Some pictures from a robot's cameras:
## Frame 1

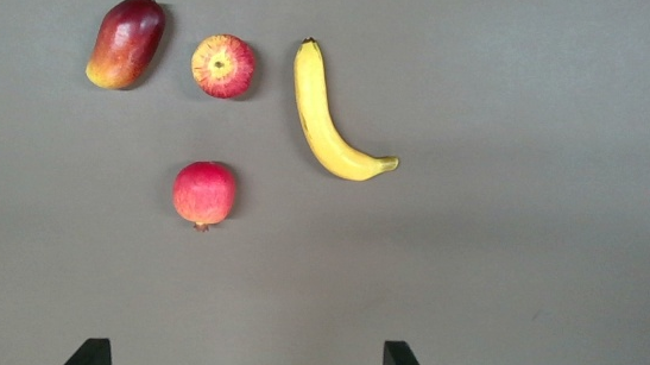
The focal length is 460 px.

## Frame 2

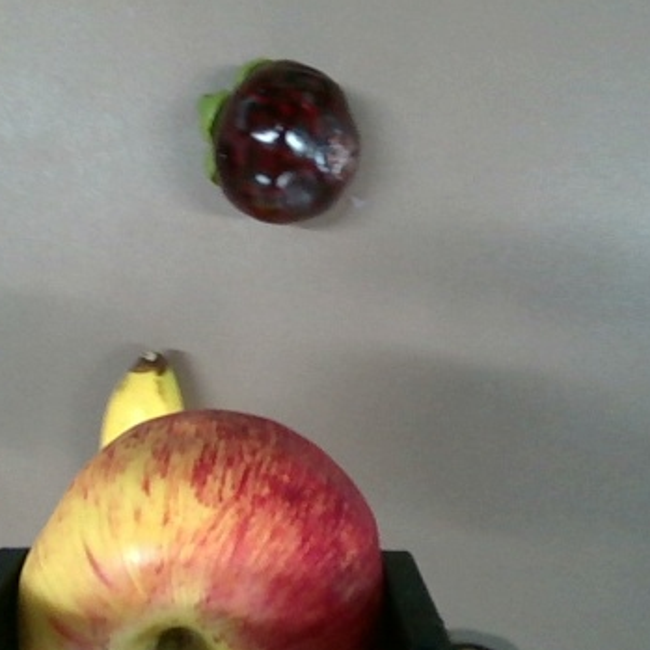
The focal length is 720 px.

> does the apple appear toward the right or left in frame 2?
Left.
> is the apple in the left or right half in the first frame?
Left.
